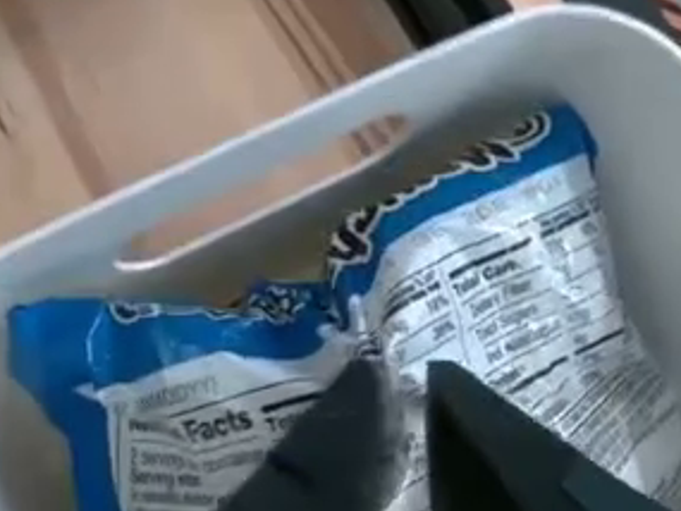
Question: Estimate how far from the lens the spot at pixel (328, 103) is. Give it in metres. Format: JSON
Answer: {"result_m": 0.119}

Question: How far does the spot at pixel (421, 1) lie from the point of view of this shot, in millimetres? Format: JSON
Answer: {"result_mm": 203}

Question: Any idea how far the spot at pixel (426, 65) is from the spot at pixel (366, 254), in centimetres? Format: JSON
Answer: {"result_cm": 3.1}

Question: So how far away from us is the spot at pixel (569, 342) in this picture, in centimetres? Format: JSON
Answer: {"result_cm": 13.4}

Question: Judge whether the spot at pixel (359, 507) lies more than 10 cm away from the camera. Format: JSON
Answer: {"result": false}

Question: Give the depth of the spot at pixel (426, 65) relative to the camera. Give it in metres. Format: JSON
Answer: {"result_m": 0.122}

